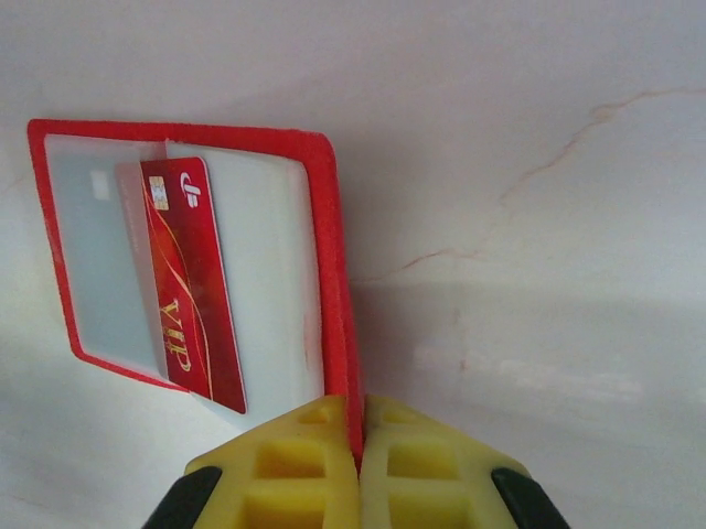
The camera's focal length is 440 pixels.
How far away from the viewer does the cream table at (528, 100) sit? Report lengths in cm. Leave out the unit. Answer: 10.4
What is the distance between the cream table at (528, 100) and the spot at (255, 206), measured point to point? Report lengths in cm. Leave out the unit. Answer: 7.4
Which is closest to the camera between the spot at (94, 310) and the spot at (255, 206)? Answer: spot at (255, 206)
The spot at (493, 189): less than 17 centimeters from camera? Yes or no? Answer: Yes.
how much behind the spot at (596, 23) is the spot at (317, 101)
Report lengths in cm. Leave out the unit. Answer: 3.0
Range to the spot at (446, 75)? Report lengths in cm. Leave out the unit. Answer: 11.0
